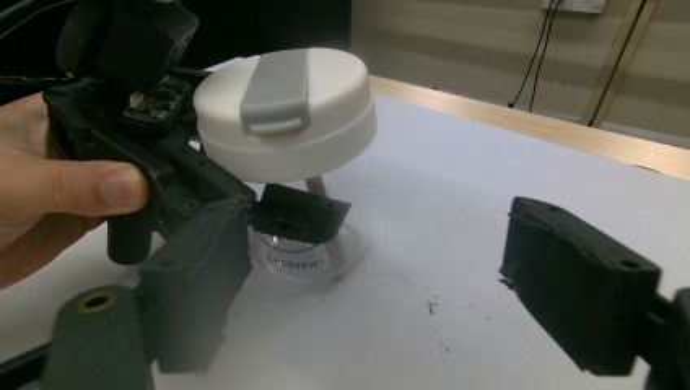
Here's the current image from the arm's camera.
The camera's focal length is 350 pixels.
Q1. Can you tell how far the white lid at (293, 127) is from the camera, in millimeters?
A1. 127 mm

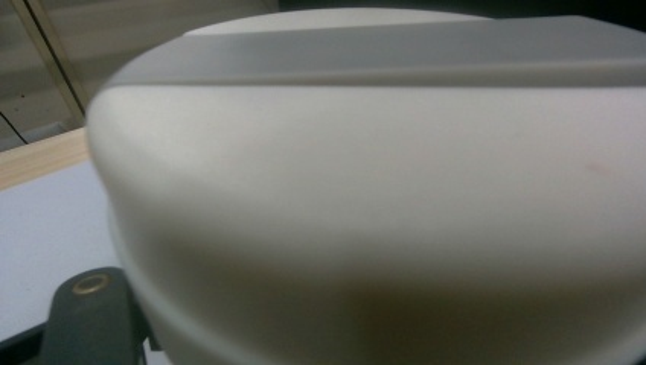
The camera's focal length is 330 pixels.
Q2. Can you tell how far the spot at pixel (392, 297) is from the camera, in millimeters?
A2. 53 mm

